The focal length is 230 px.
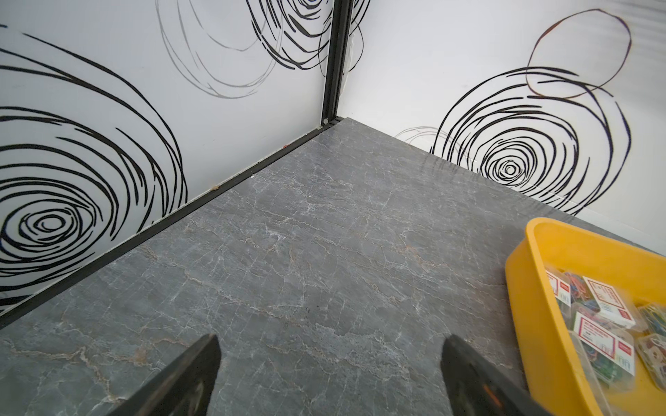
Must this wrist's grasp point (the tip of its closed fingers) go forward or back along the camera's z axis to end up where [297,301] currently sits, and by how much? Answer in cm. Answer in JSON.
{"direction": "forward", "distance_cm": 15.3}

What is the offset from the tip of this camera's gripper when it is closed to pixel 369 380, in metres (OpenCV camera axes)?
(0.035, 0.093, 0.113)

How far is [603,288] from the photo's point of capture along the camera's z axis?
0.286 m

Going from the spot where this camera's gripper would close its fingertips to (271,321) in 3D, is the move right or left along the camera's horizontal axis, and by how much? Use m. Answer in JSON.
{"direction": "left", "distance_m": 0.059}

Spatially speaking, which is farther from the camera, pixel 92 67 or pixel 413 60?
pixel 413 60

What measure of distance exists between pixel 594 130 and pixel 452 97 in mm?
241

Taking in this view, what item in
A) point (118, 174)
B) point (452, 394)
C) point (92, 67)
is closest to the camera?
point (452, 394)

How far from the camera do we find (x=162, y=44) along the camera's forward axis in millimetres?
267

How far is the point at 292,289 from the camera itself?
0.256 m

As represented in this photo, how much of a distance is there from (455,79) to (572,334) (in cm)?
44.7

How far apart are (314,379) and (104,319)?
19.5 centimetres

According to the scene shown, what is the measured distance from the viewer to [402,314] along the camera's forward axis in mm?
256

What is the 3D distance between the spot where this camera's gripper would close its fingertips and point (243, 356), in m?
0.153

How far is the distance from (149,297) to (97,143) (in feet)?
0.559

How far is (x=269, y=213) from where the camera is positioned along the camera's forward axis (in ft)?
1.075

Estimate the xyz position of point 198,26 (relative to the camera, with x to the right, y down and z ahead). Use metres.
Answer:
(-0.165, -0.214, 0.289)

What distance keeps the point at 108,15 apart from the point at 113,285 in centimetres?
24.4

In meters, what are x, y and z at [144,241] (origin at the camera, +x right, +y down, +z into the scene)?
(-0.216, 0.034, 0.269)

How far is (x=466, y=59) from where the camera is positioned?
45.5 centimetres

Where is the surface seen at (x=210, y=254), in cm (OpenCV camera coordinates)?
(-13.9, 4.9, 26.9)

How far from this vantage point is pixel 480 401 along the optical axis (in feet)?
0.233

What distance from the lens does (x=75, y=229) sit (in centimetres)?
26.7

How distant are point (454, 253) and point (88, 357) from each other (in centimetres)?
40.2

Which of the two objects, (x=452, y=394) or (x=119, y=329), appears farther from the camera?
(x=119, y=329)

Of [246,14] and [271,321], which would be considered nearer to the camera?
[271,321]

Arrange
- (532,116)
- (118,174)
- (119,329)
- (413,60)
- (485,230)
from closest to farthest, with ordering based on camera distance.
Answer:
(119,329) < (118,174) < (485,230) < (532,116) < (413,60)

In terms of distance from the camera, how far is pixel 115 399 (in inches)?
6.90
